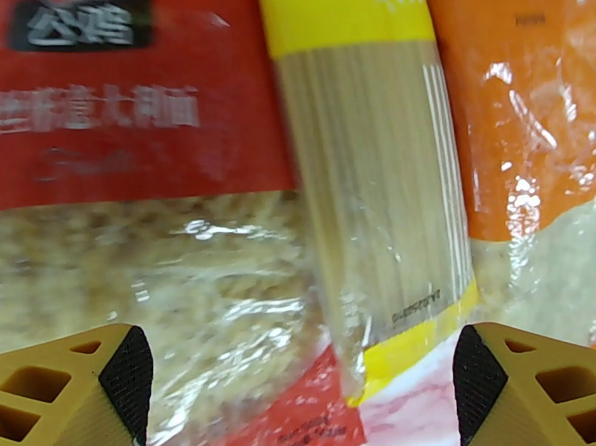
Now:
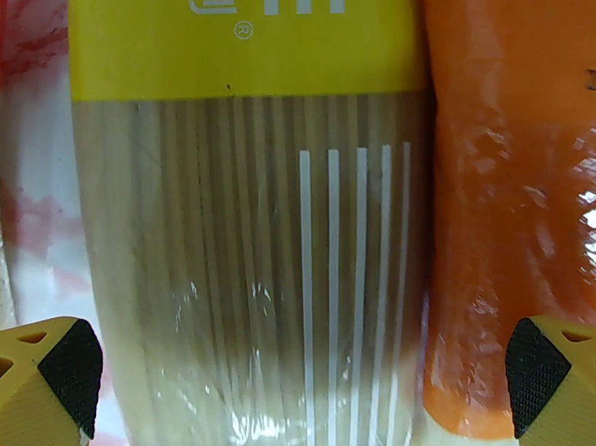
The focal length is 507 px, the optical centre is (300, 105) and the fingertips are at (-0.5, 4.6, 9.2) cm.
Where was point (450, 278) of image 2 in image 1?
[473, 135]
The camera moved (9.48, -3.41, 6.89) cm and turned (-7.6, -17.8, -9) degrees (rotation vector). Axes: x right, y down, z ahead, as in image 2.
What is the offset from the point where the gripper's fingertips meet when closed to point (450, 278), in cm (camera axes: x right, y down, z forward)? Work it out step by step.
Same point in image 1: (473, 135)
Lens distortion: small
Without the rotation = (473, 135) rotated by (7.6, 17.8, 9) degrees = (673, 112)
Parallax in x = 673 − 450 = 223 px
Pixels from centre = 673 − 300 = 373 px
Depth = (focal length × move right − pixels from centre × move ahead) / parallax = (507 × 9.48 − 373 × 6.89) / 223 = (4806.36 − 2569.97) / 223 = 2236.39 / 223 = 10.0 cm
Right of the camera ≈ 3.2 cm
Down from the camera ≈ 3.7 cm
Offset = (right, down, depth) − fingertips = (3.2, 3.7, 10.0) − (-0.5, 4.6, 9.2) = (3.7, -0.9, 0.8) cm
Between the fingers? maybe
